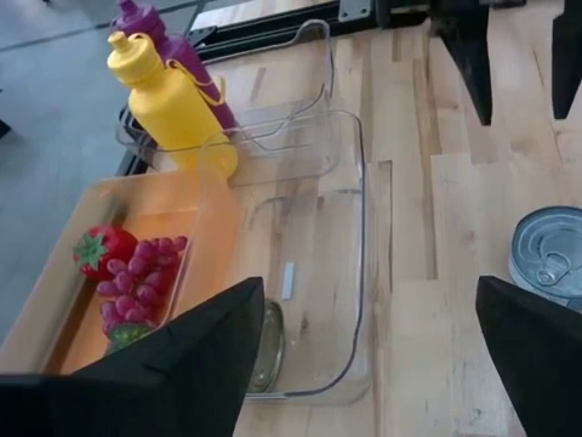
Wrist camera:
Q1. A gripper heading camera-left to come level with the fruit at 108,243 halts here. Which error is this, overshot or stopped short?
A1. stopped short

Q2. Taking max over x of the image's centre point and the fruit at 108,243, which would be picked, the centre or the object?
A2. the centre

